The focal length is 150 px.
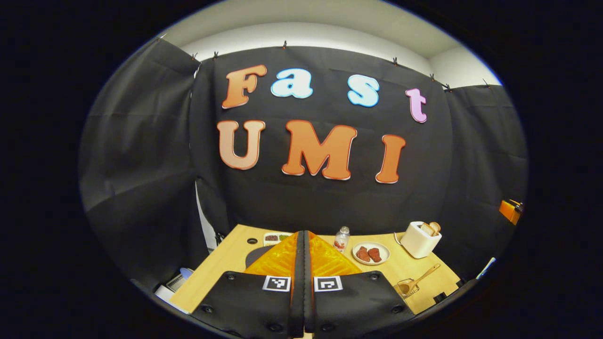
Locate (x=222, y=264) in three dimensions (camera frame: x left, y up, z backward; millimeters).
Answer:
(330, -445, -453)

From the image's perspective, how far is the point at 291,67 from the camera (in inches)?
26.89

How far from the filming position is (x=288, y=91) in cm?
71.3

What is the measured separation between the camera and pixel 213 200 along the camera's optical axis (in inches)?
37.75

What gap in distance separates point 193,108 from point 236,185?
0.684 meters

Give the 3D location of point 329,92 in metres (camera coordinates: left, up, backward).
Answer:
(-0.154, 0.482, -0.700)

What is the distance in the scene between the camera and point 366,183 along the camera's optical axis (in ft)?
2.537

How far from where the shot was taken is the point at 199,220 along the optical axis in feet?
2.881

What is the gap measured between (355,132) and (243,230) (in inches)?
34.72

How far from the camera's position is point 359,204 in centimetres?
79.5

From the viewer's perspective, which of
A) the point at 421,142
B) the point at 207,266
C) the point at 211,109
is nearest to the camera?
the point at 207,266

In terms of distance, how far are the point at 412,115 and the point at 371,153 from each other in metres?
0.417

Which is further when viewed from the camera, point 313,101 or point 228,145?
point 228,145

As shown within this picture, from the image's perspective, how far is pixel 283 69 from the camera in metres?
0.688

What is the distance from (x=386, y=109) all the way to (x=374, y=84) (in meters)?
0.188

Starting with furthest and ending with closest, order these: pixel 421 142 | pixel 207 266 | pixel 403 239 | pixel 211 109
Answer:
pixel 211 109
pixel 421 142
pixel 403 239
pixel 207 266

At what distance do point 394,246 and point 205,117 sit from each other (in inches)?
57.63

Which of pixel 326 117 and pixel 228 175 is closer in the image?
pixel 326 117

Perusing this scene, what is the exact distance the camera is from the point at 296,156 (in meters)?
0.765

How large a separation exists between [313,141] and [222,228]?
3.311 ft

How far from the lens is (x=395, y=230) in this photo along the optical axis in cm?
80.2

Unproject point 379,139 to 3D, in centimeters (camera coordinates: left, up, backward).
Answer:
(-42.8, 20.0, -71.9)
